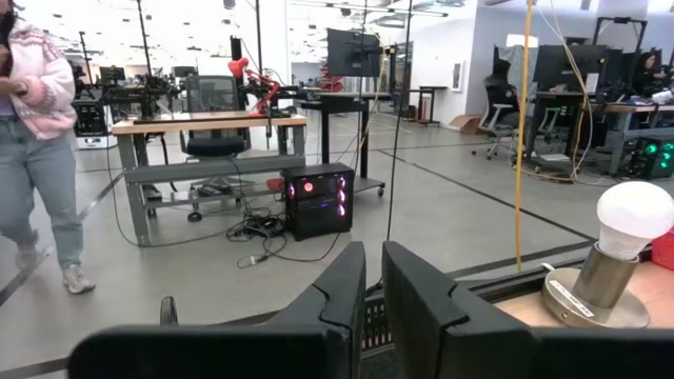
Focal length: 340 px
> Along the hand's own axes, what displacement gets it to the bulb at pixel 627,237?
Right: 26.3 cm, down: 9.4 cm and forward: 19.2 cm
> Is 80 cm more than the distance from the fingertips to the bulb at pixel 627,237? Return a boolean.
True
